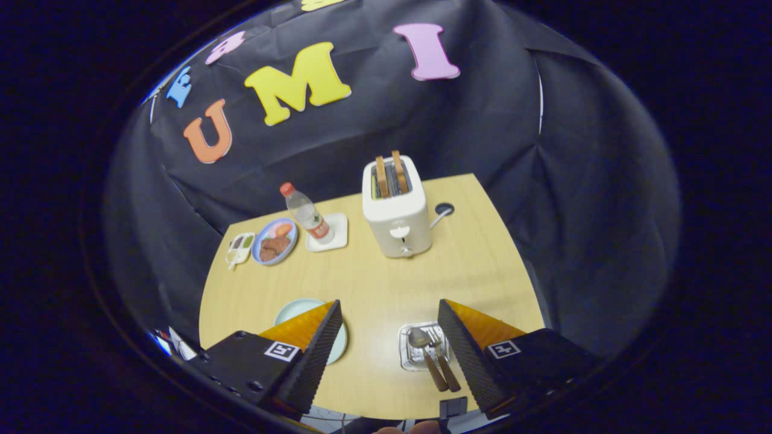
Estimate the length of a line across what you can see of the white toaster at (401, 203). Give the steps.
Real size ~ 12.0 cm
Endpoints: (364, 216), (425, 196)
Apparent size = sqrt((425 - 364)**2 + (216 - 196)**2) = 64 px
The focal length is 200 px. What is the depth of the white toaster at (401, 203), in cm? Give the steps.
Depth = focal length * real size / apparent size = 200 * 12.0 / 64 = 37.5 cm
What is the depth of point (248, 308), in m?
0.410
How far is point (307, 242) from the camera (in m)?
0.549
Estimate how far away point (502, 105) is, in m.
0.484
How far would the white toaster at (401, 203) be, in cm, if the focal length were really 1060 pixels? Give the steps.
Depth = focal length * real size / apparent size = 1060 * 12.0 / 64 = 198.8 cm
